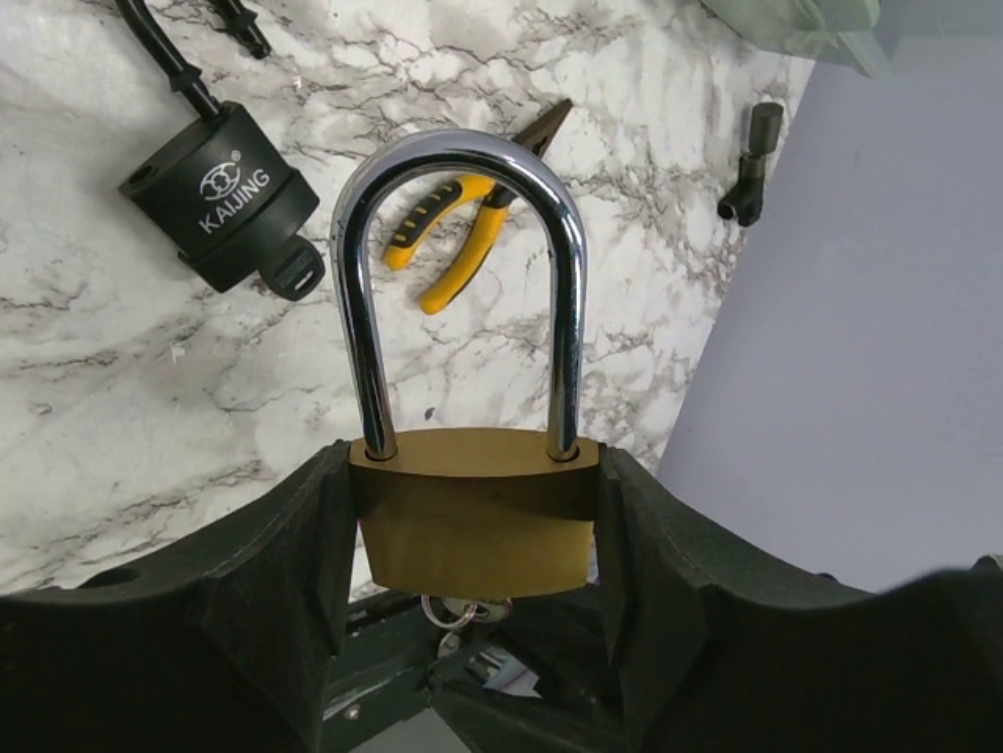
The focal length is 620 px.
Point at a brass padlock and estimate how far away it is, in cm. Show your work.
Position in the image: (472, 526)
Opposite edges: (353, 372), (580, 358)
Apparent span = sqrt((580 - 353)^2 + (372 - 358)^2) = 227 px
Actual span: about 4.6 cm
Distance from the camera = focal length * actual span / apparent span = 620 * 4.6 / 227 = 12.6 cm
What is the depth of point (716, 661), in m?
0.06
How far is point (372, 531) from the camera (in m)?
0.14
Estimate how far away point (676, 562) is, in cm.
7.8
